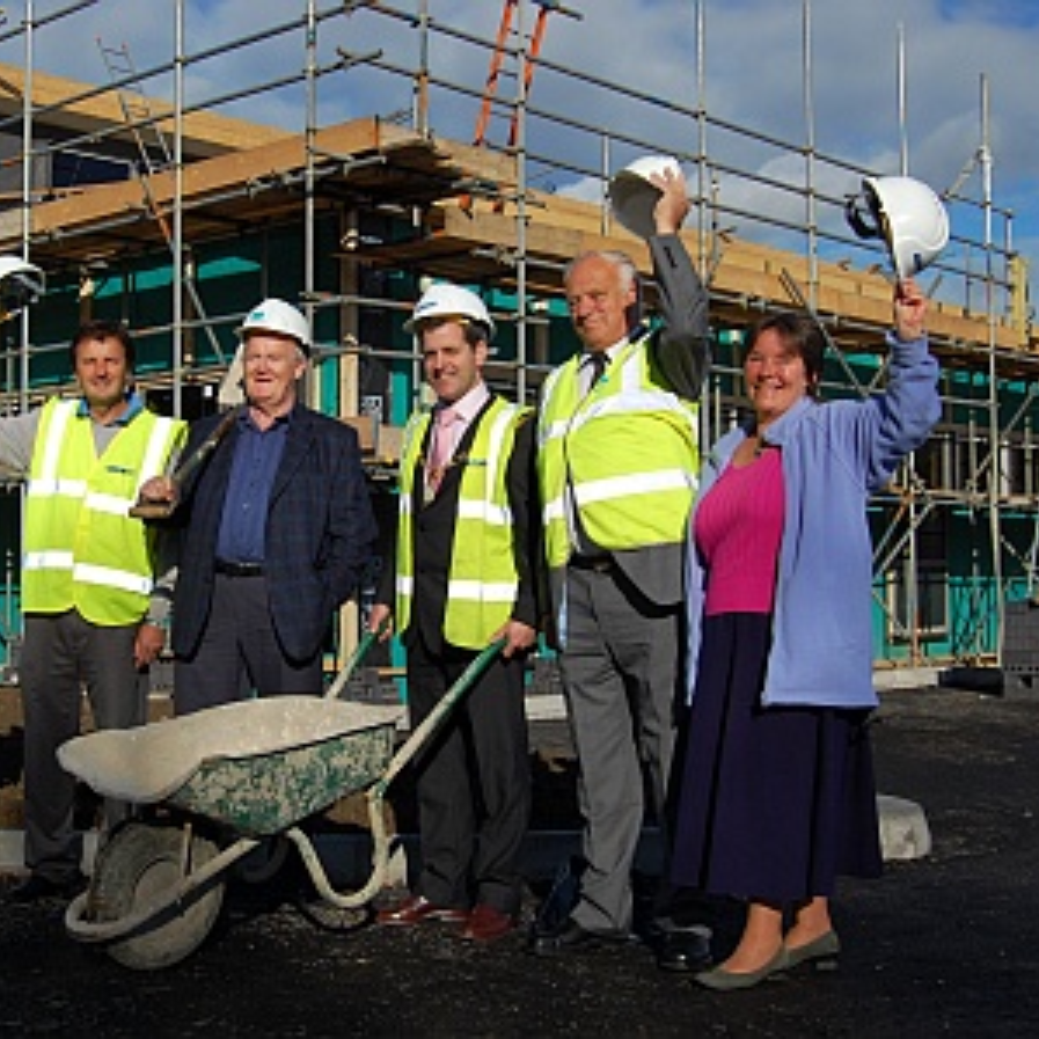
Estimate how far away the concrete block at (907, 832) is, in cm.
738.7
